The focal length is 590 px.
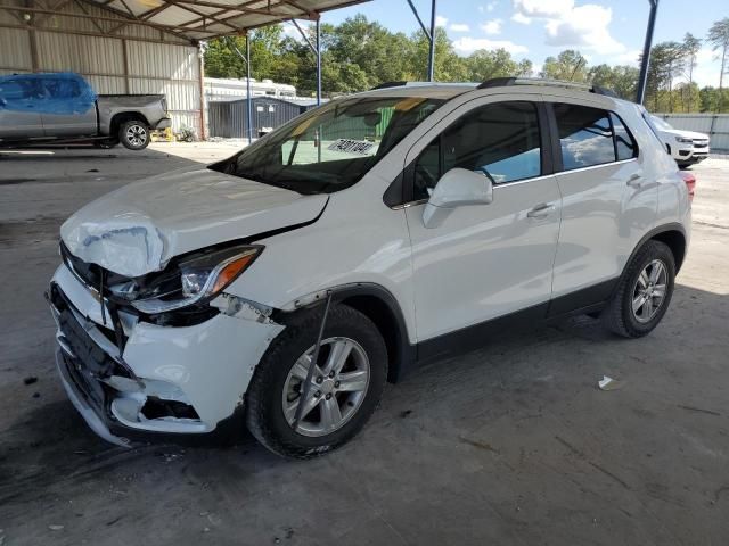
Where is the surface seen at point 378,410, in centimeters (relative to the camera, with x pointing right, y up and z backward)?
(8, -77, -330)

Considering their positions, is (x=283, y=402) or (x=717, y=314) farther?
(x=717, y=314)

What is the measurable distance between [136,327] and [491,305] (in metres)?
1.87

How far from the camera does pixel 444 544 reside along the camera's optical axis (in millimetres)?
2330

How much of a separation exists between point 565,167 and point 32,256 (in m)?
5.41

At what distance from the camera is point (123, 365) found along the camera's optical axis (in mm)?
2385

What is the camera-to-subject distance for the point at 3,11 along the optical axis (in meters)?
21.3

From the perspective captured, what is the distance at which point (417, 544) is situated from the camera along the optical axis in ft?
7.63

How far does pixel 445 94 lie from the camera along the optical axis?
3.27 m

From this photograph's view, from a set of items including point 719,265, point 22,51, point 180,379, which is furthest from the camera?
point 22,51

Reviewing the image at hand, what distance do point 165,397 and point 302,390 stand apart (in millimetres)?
587

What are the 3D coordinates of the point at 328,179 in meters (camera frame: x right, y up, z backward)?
(-0.18, 0.48, -3.00)

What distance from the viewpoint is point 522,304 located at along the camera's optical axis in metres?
3.46

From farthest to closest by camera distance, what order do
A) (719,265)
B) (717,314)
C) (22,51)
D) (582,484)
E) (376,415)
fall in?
(22,51)
(719,265)
(717,314)
(376,415)
(582,484)

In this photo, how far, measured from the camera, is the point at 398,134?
3061 mm

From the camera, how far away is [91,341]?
8.43 feet

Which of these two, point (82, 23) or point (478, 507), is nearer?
point (478, 507)

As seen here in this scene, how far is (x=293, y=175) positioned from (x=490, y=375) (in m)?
1.77

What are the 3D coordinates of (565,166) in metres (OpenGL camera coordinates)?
(1.21, 0.64, -3.56)

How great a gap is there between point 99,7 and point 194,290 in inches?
1002

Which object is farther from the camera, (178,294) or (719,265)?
(719,265)

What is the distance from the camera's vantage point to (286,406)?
261cm

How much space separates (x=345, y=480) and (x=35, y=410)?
5.82 ft
